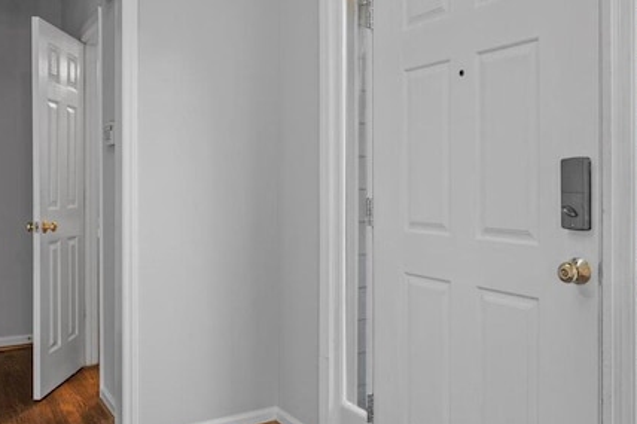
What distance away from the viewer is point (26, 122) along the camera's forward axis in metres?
4.40

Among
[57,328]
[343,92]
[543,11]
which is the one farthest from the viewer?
[57,328]

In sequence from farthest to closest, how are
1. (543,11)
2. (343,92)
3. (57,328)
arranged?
(57,328) > (343,92) > (543,11)

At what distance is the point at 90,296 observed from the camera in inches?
155

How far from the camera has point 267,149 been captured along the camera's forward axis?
9.49ft

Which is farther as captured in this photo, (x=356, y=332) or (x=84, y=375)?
(x=84, y=375)

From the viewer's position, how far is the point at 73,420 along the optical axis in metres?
3.02

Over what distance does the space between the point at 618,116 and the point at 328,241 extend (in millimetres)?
1339

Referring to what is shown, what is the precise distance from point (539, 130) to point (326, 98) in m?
1.08

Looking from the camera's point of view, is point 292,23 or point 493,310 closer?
point 493,310

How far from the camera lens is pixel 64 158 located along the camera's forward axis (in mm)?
3519

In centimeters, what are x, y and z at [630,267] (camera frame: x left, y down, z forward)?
(-72, 13, 145)

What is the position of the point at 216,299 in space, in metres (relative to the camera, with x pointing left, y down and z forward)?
(0.45, 0.39, 2.79)

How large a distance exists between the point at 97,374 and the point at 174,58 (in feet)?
6.85

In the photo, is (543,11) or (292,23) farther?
(292,23)

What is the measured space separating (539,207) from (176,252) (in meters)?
1.59

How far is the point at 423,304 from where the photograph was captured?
81.5 inches

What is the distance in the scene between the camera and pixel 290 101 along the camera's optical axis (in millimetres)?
2828

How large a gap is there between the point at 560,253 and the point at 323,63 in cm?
133

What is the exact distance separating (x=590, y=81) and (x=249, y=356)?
76.6 inches

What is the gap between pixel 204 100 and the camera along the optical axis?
2726 mm

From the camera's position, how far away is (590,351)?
5.04ft

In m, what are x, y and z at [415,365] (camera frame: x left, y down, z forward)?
(-0.33, 0.51, 2.11)
